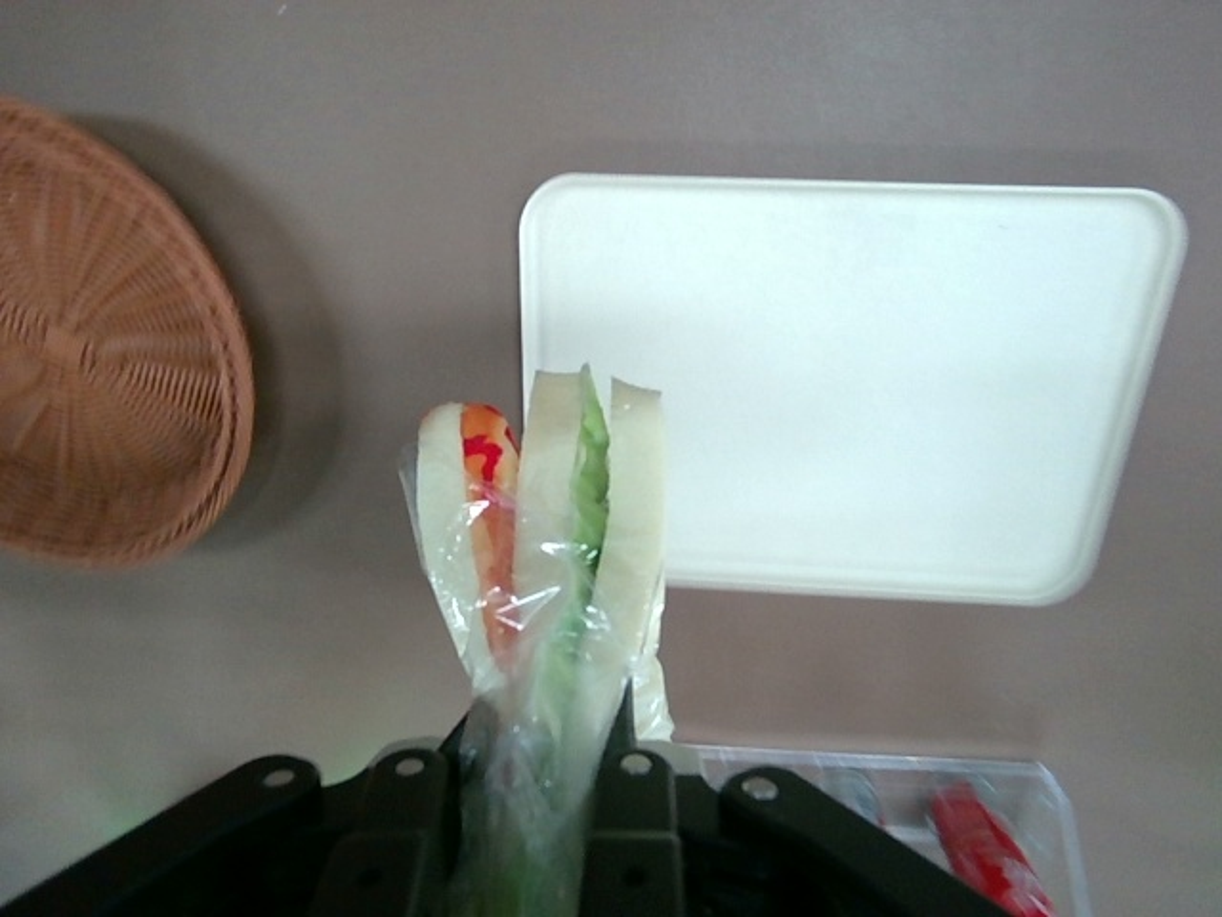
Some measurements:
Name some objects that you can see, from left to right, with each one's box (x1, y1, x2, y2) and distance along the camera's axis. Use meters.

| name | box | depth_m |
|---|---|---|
| brown wicker basket | [0, 97, 254, 567] | 0.492 |
| white rectangular tray | [519, 176, 1186, 604] | 0.455 |
| clear plastic container | [689, 745, 1092, 917] | 0.539 |
| red packaged item | [932, 781, 1056, 917] | 0.498 |

